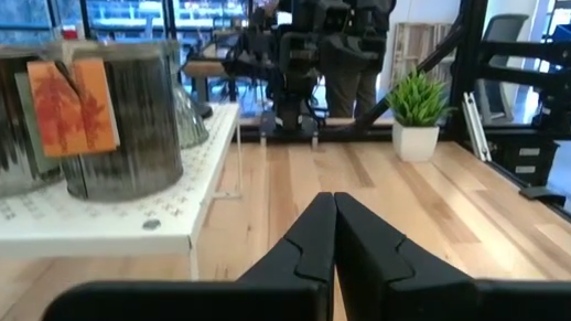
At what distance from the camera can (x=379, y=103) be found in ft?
2.628

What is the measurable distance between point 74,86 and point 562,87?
983mm

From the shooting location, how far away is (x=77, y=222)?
0.762 ft

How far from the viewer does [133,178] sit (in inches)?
9.82

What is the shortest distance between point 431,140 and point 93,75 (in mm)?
631

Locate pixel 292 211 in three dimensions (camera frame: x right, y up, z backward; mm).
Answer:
(11, -75, -535)

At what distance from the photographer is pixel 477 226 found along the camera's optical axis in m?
0.492

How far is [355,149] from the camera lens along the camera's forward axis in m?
0.783

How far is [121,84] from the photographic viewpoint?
0.719 feet

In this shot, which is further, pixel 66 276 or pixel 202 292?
pixel 66 276

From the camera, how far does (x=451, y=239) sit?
1.525ft

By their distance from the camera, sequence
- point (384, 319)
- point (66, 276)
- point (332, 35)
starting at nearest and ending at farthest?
point (384, 319)
point (66, 276)
point (332, 35)

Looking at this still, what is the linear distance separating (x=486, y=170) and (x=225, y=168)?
1.659 ft

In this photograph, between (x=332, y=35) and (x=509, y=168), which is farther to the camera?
(x=509, y=168)

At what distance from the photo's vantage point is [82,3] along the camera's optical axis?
326.8 cm

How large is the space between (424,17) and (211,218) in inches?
127.84

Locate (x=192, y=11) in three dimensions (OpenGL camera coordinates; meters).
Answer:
(-0.856, 1.374, -3.281)

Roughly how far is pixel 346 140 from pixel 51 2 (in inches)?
141.80

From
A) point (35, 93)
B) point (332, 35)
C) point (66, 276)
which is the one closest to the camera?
point (35, 93)

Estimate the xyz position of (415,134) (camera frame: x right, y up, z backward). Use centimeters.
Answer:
(25.5, 5.2, -68.8)

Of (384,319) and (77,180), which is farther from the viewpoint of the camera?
(77,180)

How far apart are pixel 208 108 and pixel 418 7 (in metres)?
3.209

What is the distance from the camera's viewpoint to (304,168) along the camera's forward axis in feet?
2.257
